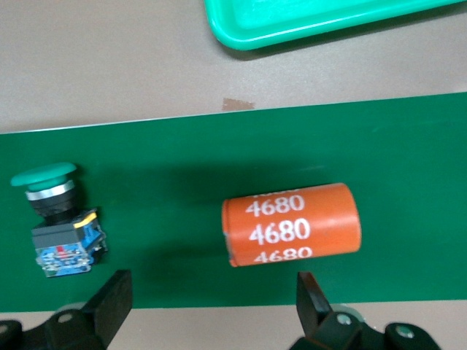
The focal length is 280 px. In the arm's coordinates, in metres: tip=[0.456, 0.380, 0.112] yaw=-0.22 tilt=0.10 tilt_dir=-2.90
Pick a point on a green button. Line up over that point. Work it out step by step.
Green button: at (47, 176)
Where the gripper would land: (225, 246)
Gap right in the image ≈ -0.116 m
Gap up in the image ≈ 0.056 m
Image right, in the arm's axes = (cos(yaw), sin(yaw)) = (cos(-0.22), sin(-0.22)) = (0.976, -0.218)
Image up, in the arm's axes = (-sin(yaw), cos(yaw)) = (0.218, 0.976)
Move = gap right × image right + gap up × image up = -0.116 × (0.976, -0.218) + 0.056 × (0.218, 0.976) = (-0.101, 0.080) m
Goal = tip + move = (0.456, 0.380) + (-0.101, 0.080) = (0.355, 0.460) m
Length of the move = √((-0.101)² + 0.080²) = 0.129 m
Already lined up (within 0.02 m)? 0.129 ≥ 0.02, so no
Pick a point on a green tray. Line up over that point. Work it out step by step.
Green tray: at (244, 25)
Where the gripper would land: (225, 246)
Gap right in the image ≈ 0.011 m
Gap up in the image ≈ 0.176 m
Image right, in the arm's axes = (cos(yaw), sin(yaw)) = (cos(-0.22), sin(-0.22)) = (0.976, -0.218)
Image up, in the arm's axes = (-sin(yaw), cos(yaw)) = (0.218, 0.976)
Move = gap right × image right + gap up × image up = 0.011 × (0.976, -0.218) + 0.176 × (0.218, 0.976) = (0.049, 0.169) m
Goal = tip + move = (0.456, 0.380) + (0.049, 0.169) = (0.505, 0.549) m
Length of the move = √(0.049² + 0.169²) = 0.176 m
Already lined up (within 0.02 m)? 0.176 ≥ 0.02, so no
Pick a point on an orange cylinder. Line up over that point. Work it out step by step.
Orange cylinder: at (310, 222)
Where the gripper would land: (225, 246)
Gap right in the image ≈ 0.054 m
Gap up in the image ≈ 0.032 m
Image right, in the arm's axes = (cos(yaw), sin(yaw)) = (cos(-0.22), sin(-0.22)) = (0.976, -0.218)
Image up, in the arm's axes = (-sin(yaw), cos(yaw)) = (0.218, 0.976)
Move = gap right × image right + gap up × image up = 0.054 × (0.976, -0.218) + 0.032 × (0.218, 0.976) = (0.060, 0.019) m
Goal = tip + move = (0.456, 0.380) + (0.060, 0.019) = (0.516, 0.399) m
Length of the move = √(0.060² + 0.019²) = 0.063 m
Already lined up (within 0.02 m)? 0.063 ≥ 0.02, so no
